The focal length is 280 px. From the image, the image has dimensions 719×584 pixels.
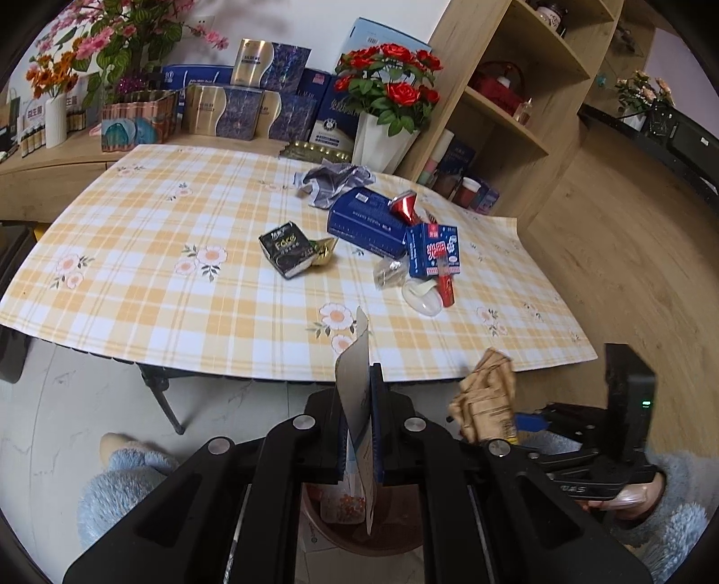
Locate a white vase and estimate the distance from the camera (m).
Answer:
(380, 142), 0.650 m

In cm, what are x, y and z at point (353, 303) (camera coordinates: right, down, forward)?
(-0.4, 0.6, 33.8)

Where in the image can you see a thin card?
[354, 387]

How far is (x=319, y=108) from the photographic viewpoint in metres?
0.745

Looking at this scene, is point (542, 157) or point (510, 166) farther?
point (510, 166)

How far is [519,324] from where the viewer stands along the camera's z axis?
46.4 cm

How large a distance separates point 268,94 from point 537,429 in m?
0.962

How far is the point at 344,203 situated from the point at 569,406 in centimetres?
42.3

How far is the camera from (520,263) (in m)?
0.704

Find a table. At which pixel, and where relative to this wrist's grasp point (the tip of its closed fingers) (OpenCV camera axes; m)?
[180,251], offset (-0.218, -0.093, 0.158)

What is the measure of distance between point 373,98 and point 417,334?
586 millimetres

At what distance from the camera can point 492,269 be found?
572 millimetres

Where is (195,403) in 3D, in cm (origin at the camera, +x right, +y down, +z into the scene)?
(-42.0, 27.2, 59.1)

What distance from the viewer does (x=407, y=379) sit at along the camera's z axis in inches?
11.35

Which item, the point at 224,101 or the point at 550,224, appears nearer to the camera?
the point at 224,101

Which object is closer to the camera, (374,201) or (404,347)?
(404,347)

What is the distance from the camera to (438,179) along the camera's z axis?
0.830 metres

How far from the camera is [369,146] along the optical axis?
0.666 m

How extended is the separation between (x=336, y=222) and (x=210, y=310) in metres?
0.229

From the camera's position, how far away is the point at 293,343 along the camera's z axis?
0.878 feet
